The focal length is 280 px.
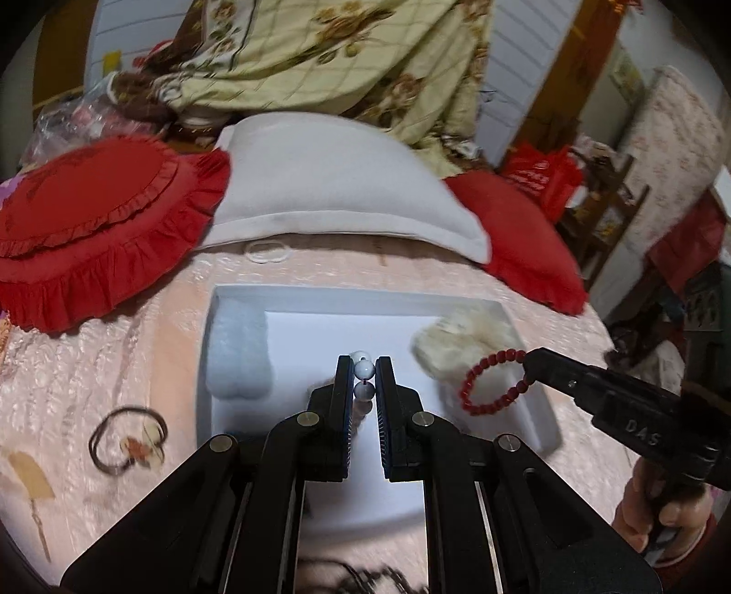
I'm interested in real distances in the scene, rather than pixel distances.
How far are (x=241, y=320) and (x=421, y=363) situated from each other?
0.579ft

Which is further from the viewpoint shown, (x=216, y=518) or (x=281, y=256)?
(x=281, y=256)

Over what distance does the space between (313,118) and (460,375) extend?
0.40 m

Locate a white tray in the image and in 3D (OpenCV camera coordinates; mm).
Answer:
(319, 297), at (-40, -1, 264)

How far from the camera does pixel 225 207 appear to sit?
257 millimetres

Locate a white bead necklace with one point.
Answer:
[364, 367]

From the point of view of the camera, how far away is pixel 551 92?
0.80 metres

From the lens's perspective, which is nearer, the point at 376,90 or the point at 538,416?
the point at 538,416

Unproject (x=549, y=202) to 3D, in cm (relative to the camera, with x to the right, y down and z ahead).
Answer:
(74.9, -38.7, 89.6)

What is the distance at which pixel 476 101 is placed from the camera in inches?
28.46

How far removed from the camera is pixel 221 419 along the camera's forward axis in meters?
0.18

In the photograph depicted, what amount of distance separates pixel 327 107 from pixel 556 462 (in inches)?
32.05

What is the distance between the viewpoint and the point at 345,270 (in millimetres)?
330

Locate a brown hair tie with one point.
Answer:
[128,438]

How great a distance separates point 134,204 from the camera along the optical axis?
188mm

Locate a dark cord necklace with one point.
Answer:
(357,580)

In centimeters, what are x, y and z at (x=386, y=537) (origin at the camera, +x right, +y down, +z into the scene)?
(1.9, 18.0, 15.6)

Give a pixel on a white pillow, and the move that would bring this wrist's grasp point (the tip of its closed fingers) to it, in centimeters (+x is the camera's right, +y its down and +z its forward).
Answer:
(329, 182), offset (-3.6, -16.6, 16.6)

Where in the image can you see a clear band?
(270, 251)

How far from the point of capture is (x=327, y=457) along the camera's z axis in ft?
0.22

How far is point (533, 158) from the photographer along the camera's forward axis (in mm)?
995

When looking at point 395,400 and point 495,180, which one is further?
point 495,180

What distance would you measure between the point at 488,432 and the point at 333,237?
29.9cm
